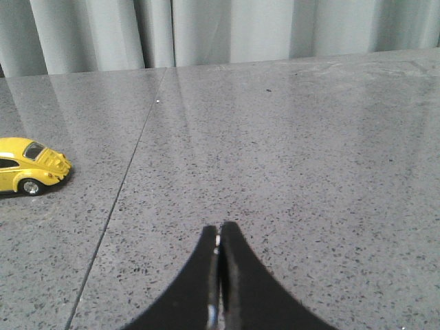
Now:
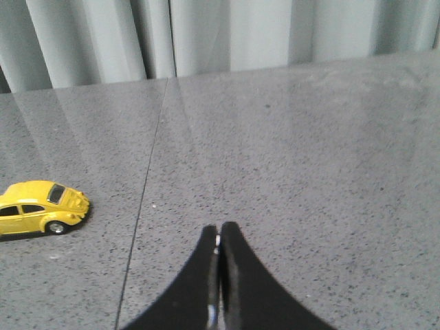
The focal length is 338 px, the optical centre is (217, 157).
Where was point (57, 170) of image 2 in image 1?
[41, 140]
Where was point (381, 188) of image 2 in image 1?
[390, 160]
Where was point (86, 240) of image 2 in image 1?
[63, 202]
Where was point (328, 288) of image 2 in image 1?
[333, 249]
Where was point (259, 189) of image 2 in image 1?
[257, 159]
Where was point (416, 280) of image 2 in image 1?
[434, 243]
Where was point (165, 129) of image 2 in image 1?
[159, 108]
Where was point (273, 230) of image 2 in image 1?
[271, 195]
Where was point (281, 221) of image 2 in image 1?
[280, 187]
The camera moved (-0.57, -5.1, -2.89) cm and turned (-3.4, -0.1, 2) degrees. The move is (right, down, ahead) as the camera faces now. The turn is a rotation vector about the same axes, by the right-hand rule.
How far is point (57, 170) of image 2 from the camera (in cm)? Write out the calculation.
Match in image 1: (41, 140)
Lens distortion: small
Without the rotation = (41, 140) rotated by (3.4, 0.1, -2) degrees = (40, 126)
Disparity in y = 126 - 170 = -44 px
Pixels from centre = 126 - 157 = -31 px
Depth = (focal length * move down - pixels from centre * move ahead) / disparity = (338 * (-5.1) - (-31) * (-2.89)) / (-44) = (-1723.8 - 89.59) / (-44) = -1813.39 / (-44) = 41.2 cm
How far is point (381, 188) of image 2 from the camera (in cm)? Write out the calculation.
Match in image 1: (390, 160)
Lens distortion: small
Without the rotation = (390, 160) rotated by (3.4, 0.1, -2) degrees = (391, 134)
Disparity in y = 134 - 188 = -54 px
Pixels from centre = 134 - 157 = -23 px
Depth = (focal length * move down - pixels from centre * move ahead) / disparity = (338 * (-5.1) - (-23) * (-2.89)) / (-54) = (-1723.8 - 66.47) / (-54) = -1790.27 / (-54) = 33.2 cm
